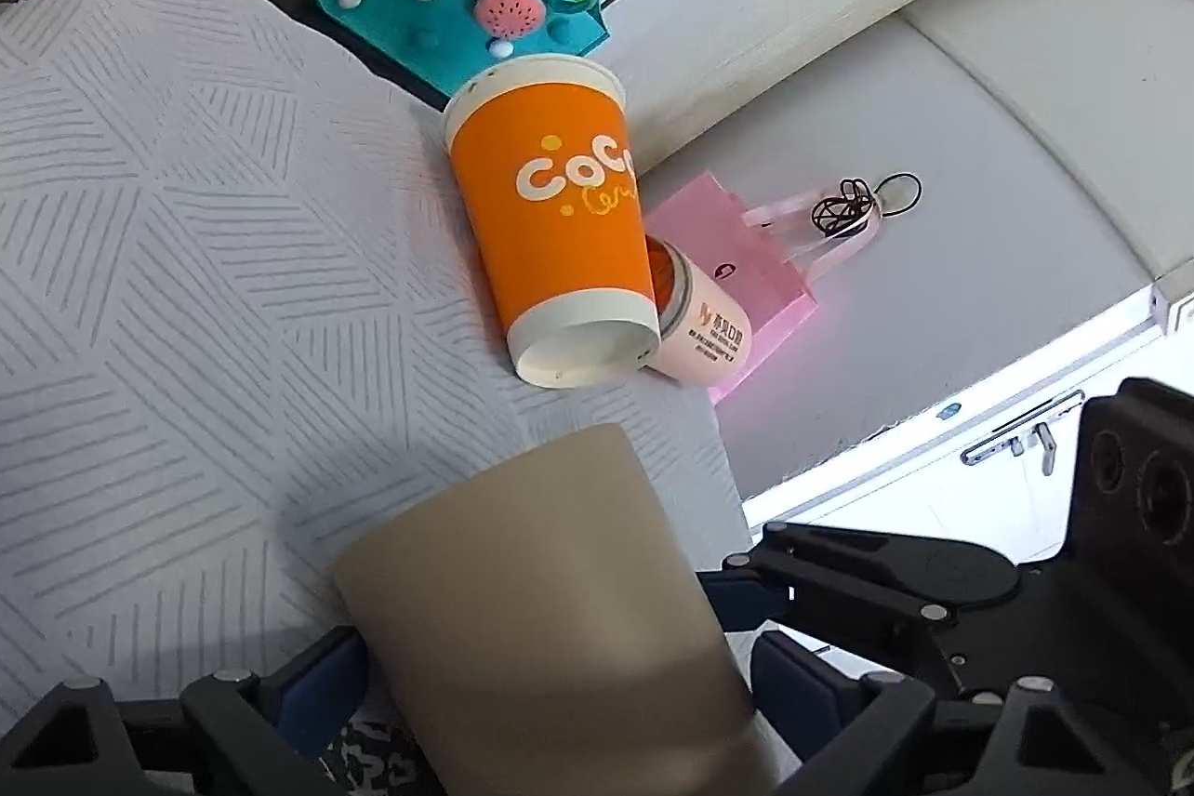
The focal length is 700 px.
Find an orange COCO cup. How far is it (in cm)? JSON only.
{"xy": [537, 131], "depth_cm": 26.4}
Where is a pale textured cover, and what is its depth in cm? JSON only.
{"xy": [144, 311], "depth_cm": 15.0}
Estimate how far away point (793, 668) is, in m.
0.13
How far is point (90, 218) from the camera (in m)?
0.14
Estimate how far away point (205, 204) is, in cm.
17.9
